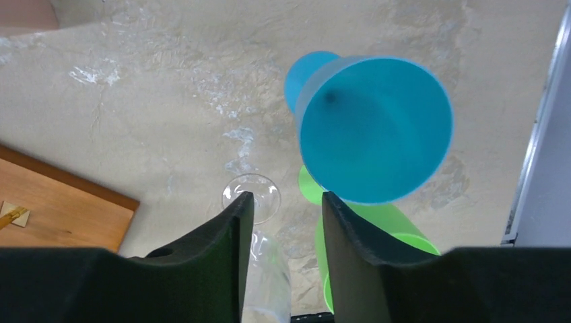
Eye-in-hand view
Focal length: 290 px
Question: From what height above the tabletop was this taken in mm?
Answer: about 310 millimeters

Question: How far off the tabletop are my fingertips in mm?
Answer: about 178 millimeters

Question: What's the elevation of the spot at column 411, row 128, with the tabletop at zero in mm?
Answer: about 144 millimeters

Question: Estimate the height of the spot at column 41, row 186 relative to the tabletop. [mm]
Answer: about 21 millimeters

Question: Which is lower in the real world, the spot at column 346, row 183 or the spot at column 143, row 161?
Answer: the spot at column 143, row 161

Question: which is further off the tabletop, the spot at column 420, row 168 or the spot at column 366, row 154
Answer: the spot at column 420, row 168

